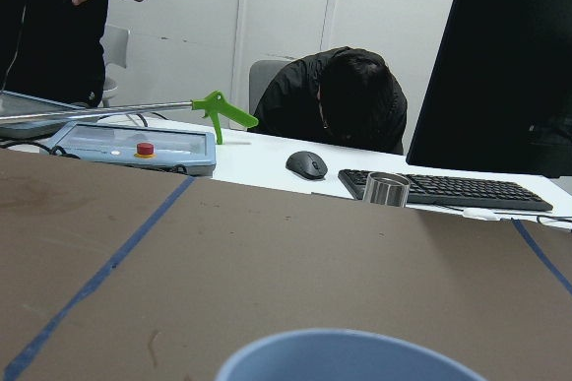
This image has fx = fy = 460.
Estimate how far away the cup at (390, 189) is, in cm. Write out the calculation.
Physical size: about 5.5 cm
Edges: (366, 185), (407, 192)
Size in the image = sqrt((407 - 366)^2 + (192 - 185)^2) = 42 px
Depth = focal length * physical size / size in the image = 460 * 5.5 / 42 = 60.2 cm
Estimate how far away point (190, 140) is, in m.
0.963
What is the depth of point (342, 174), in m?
0.962
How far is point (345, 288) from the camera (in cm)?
37.1
